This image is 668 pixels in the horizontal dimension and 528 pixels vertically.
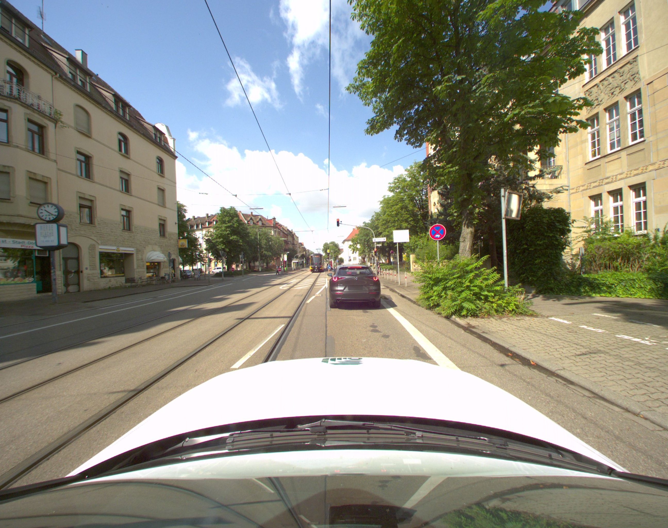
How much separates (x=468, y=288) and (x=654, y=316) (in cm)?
361

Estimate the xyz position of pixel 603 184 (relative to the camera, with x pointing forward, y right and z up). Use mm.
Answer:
(12361, 13107, 3825)

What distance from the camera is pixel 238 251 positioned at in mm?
49505

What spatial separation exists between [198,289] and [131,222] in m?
10.2

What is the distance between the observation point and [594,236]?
513 inches

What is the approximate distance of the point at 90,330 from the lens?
6.85 m

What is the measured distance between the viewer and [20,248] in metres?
14.7

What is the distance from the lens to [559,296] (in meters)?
8.40

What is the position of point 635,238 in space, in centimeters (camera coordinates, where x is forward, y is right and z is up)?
(1108, 1314, 104)

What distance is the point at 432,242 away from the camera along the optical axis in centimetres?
2352

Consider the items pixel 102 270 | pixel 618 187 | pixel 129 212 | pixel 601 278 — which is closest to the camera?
pixel 601 278

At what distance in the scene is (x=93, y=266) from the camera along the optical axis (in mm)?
19425

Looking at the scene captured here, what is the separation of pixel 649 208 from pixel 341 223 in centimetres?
2183

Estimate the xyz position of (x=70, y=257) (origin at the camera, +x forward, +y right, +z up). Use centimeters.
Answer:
(1793, -1926, 35)

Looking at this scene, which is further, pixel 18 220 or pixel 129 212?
pixel 129 212

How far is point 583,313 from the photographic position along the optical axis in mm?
6111

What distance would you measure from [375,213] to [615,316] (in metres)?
51.1

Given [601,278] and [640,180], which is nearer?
[601,278]

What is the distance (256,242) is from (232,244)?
33.3 ft

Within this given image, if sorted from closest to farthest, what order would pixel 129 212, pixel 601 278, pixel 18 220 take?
pixel 601 278
pixel 18 220
pixel 129 212

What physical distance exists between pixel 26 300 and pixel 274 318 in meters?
17.7

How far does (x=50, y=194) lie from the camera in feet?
51.2

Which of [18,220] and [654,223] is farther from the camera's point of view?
[18,220]
